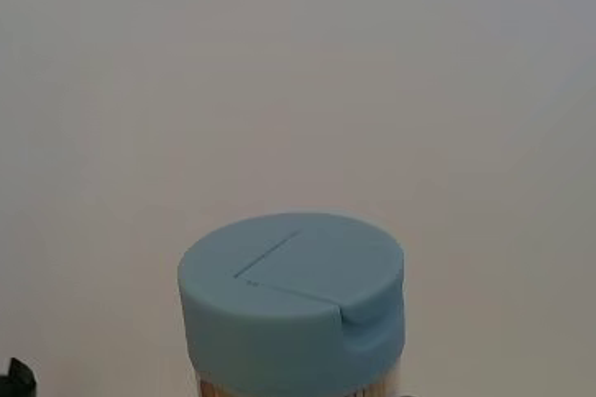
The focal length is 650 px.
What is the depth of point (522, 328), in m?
0.418
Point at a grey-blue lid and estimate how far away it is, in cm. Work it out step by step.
Location: (293, 296)
Edge pixels: (183, 310), (403, 305)
Apparent size = √((403 − 183)² + (310 − 305)²) = 220 px
True size ≈ 4.1 cm
Depth = focal length × true size / apparent size = 650 × 4.1 / 220 = 12.1 cm
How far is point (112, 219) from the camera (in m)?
0.437
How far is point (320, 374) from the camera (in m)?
0.114
